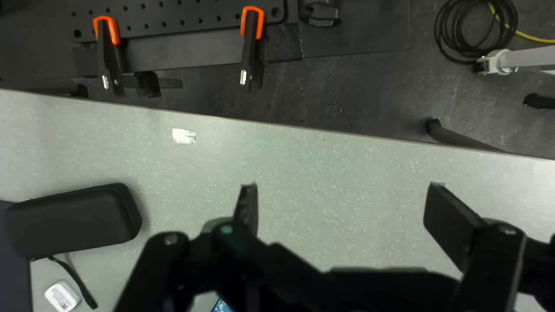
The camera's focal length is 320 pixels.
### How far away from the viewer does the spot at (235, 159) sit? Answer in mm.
Approximately 529 mm.

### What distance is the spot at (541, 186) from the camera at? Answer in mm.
Approximately 488 mm.

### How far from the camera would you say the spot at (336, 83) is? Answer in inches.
Approximately 52.0 in.

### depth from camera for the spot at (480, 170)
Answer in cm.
Approximately 49.2 cm.

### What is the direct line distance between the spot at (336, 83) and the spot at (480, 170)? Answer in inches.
Approximately 35.2 in.

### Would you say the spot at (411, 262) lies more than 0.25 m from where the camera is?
Yes.

